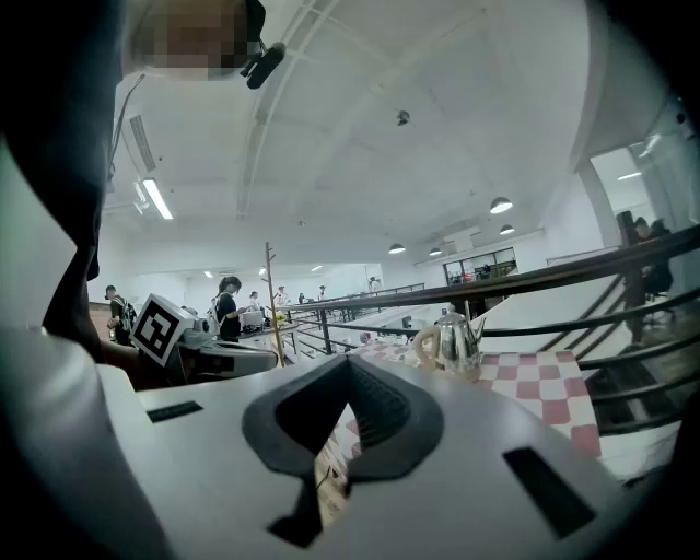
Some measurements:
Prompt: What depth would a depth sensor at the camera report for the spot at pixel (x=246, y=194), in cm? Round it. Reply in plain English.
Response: I'd estimate 294 cm.

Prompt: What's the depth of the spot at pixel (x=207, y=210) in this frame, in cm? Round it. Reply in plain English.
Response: Somewhere near 298 cm.

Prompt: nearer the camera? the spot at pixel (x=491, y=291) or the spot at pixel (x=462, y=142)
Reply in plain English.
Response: Going with the spot at pixel (x=491, y=291).

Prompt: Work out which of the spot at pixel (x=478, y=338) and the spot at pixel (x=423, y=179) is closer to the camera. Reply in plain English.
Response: The spot at pixel (x=478, y=338) is closest.

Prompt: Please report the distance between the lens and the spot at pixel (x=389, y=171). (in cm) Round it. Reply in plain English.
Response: 323 cm from the camera.

